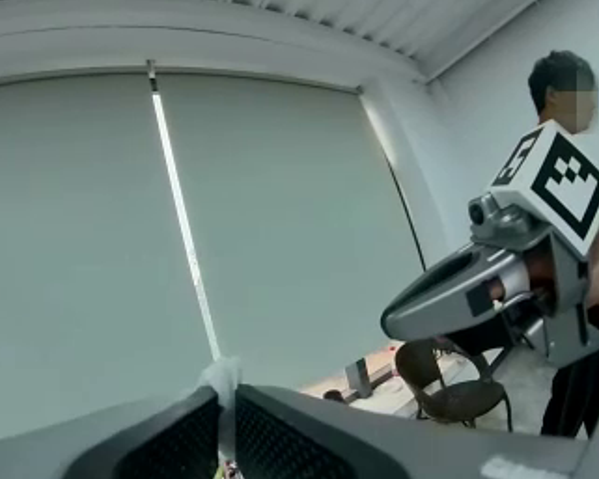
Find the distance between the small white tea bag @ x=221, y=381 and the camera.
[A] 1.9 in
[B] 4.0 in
[B]
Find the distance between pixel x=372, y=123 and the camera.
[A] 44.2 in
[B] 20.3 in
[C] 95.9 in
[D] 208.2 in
[C]
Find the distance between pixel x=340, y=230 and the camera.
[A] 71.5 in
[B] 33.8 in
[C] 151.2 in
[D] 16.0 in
[A]
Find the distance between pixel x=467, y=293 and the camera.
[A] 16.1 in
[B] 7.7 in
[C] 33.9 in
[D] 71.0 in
[B]
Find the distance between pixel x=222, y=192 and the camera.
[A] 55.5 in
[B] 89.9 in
[A]
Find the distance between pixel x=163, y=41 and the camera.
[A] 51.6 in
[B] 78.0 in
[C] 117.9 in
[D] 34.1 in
[A]
